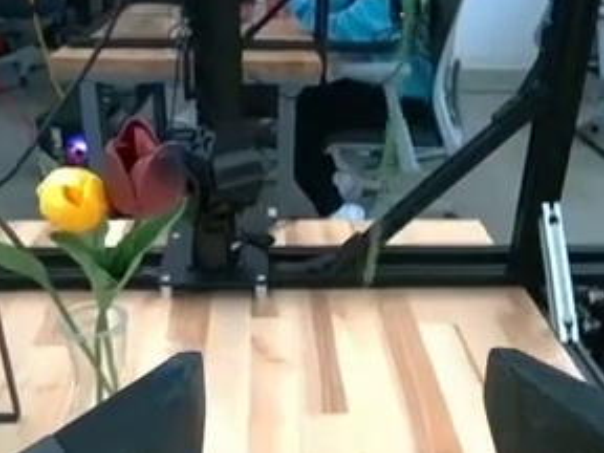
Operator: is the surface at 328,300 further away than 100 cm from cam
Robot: No
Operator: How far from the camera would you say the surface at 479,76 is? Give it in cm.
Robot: 416.1 cm
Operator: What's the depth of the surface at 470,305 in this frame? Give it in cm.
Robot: 76.6 cm
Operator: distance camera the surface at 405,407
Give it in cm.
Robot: 60.3 cm
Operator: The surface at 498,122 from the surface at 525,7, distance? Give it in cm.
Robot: 367.2 cm
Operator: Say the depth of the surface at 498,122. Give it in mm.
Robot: 725 mm
